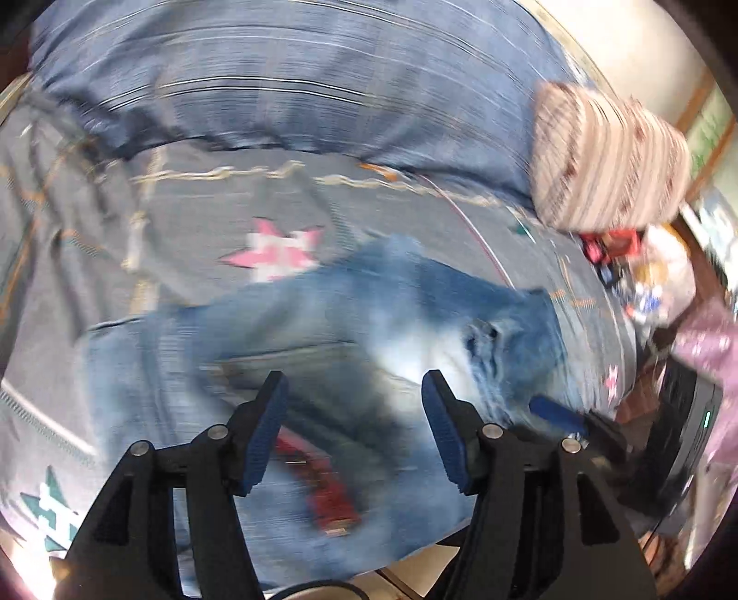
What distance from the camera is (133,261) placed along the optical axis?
194 mm

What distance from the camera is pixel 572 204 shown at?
0.429 m

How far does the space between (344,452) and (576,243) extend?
2.304 feet

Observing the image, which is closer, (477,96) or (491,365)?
(491,365)

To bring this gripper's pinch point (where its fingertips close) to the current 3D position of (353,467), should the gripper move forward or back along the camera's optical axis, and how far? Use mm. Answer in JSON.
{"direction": "forward", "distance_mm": 31}

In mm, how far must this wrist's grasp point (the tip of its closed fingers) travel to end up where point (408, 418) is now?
87

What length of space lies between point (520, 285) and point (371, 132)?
1.010ft

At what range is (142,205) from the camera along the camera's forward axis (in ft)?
0.736

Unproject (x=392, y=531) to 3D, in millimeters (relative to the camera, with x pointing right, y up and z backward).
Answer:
(24, -156, -146)

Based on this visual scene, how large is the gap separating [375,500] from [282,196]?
29.1cm

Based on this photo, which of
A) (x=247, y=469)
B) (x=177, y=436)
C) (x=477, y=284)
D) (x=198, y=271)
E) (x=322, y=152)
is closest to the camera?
(x=247, y=469)

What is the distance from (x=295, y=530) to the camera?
0.110m

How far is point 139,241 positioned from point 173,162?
14.8 centimetres

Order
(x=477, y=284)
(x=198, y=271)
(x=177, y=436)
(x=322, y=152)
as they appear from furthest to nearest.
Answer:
(x=322, y=152), (x=477, y=284), (x=198, y=271), (x=177, y=436)

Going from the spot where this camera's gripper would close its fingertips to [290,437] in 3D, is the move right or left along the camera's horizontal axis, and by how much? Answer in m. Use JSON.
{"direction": "left", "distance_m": 0.035}

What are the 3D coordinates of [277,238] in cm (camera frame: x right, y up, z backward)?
(-7.3, 5.9, -25.1)

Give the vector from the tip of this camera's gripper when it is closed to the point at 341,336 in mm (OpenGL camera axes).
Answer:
(-11, 12, -60)

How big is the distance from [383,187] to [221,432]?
1.184 feet

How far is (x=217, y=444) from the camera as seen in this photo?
6.7 cm

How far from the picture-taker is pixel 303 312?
181mm

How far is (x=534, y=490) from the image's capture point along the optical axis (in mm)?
58

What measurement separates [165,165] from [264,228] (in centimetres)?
18.8

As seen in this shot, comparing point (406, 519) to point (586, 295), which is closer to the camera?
point (406, 519)

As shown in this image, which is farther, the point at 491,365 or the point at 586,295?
the point at 586,295

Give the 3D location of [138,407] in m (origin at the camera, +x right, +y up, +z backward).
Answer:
(-0.120, -0.057, -0.113)

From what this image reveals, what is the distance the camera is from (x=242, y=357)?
150 mm

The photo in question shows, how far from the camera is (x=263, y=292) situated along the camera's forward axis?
17.5 cm
